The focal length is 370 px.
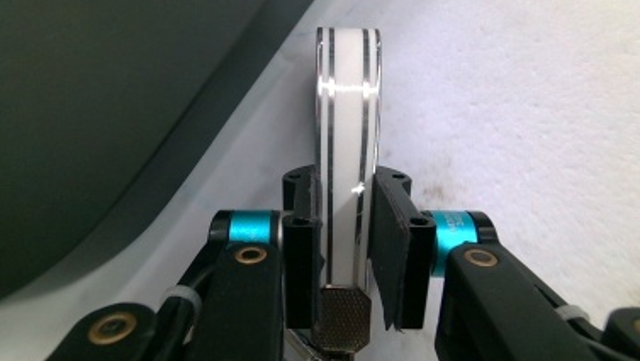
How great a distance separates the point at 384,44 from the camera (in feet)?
0.404

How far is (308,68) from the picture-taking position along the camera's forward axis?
0.121 m

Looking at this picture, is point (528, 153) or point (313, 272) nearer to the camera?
point (313, 272)

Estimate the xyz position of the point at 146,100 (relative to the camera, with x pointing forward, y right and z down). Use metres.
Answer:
(0.115, -0.055, -0.026)

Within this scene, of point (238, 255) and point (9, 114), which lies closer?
point (238, 255)

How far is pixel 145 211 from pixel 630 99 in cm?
15.7

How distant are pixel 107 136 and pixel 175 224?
0.116 ft

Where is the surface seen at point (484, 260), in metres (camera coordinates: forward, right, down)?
(0.069, 0.030, 0.015)

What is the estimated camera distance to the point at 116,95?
0.115 meters

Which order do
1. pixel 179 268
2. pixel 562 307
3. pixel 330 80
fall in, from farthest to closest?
pixel 179 268
pixel 330 80
pixel 562 307

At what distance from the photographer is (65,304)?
0.360ft

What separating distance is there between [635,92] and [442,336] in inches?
4.40

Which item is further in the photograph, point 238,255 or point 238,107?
point 238,107

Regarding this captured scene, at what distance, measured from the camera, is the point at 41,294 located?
11.0 cm

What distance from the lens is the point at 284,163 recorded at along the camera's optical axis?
0.117 meters

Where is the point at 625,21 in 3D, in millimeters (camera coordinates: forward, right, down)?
(127, 103, -54)

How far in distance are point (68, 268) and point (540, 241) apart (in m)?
0.140

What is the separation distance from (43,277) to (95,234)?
1.31 inches

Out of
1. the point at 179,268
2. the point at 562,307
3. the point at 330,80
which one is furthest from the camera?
the point at 179,268

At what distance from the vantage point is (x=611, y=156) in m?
0.121

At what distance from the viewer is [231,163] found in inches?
4.59

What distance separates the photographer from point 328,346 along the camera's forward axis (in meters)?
0.088

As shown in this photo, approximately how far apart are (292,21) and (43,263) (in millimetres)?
107
